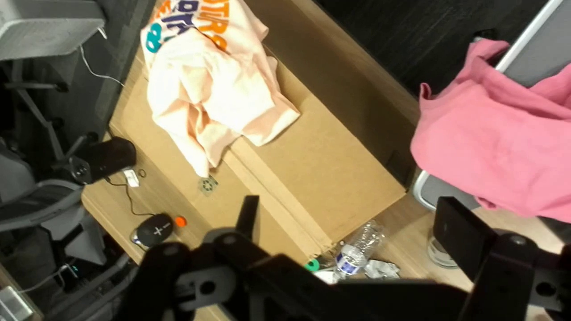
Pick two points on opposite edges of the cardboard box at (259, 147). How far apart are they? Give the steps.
Real span ≈ 43.9 cm
Opposite edges: (181, 193), (369, 83)
Span in the image = √((369 − 181)² + (193 − 83)²) = 218 px
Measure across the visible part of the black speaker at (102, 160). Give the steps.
Real span ≈ 10.8 cm
Opposite edges: (96, 144), (109, 175)
Span in the image = √((109 − 96)² + (175 − 144)²) = 34 px
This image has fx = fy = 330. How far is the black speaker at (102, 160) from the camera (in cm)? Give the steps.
Depth = focal length × real span ÷ span in the image = 330 × 10.8 ÷ 34 = 104.8 cm
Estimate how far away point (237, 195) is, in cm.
60.5
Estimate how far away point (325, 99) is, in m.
0.48
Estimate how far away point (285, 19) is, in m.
0.59
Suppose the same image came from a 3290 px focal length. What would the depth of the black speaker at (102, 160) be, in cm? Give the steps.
Depth = focal length × real span ÷ span in the image = 3290 × 10.8 ÷ 34 = 1045.1 cm
